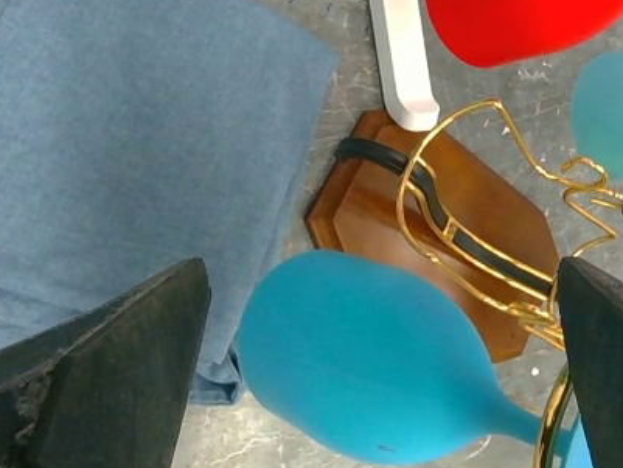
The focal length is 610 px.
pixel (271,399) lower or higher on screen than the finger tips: lower
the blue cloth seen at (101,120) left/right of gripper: left
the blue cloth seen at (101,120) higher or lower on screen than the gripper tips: higher
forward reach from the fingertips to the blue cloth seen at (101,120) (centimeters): 15.8
